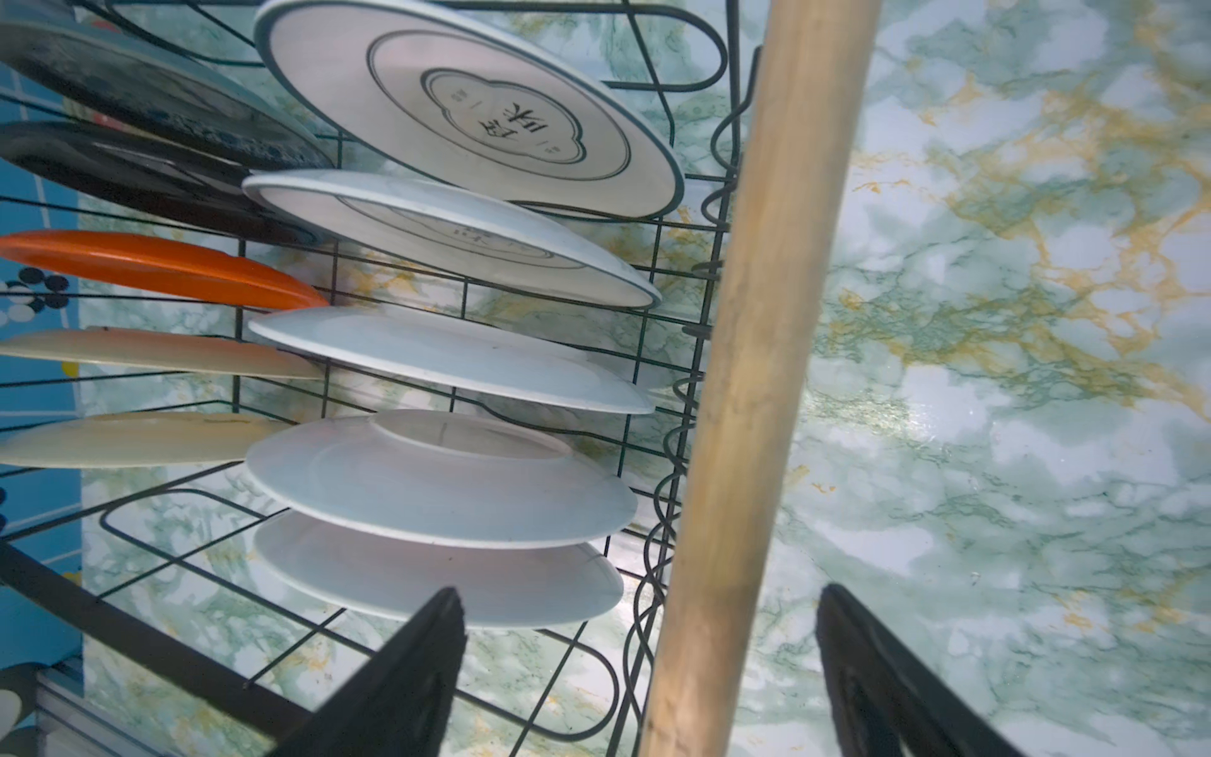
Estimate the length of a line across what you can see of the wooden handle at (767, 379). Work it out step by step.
Actual span: about 1.7 cm
Edges: (708, 368), (802, 386)
Span in pixels = sqrt((802 - 708)^2 + (386 - 368)^2) = 96 px
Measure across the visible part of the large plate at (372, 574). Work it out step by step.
Actual span: about 14.6 cm
Edges: (258, 555), (621, 596)
Span in pixels = sqrt((621 - 258)^2 + (596 - 555)^2) = 365 px
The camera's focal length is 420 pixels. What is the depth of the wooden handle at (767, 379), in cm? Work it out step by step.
Depth = focal length * actual span / span in pixels = 420 * 1.7 / 96 = 7.4 cm
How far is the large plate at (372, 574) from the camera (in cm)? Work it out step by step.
Depth = focal length * actual span / span in pixels = 420 * 14.6 / 365 = 16.8 cm
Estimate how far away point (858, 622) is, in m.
0.080
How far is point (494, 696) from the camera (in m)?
0.341
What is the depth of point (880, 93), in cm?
24.2
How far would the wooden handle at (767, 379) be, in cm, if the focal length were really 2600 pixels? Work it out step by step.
Depth = focal length * actual span / span in pixels = 2600 * 1.7 / 96 = 46.0 cm
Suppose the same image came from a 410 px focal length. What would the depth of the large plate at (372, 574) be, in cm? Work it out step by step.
Depth = focal length * actual span / span in pixels = 410 * 14.6 / 365 = 16.4 cm
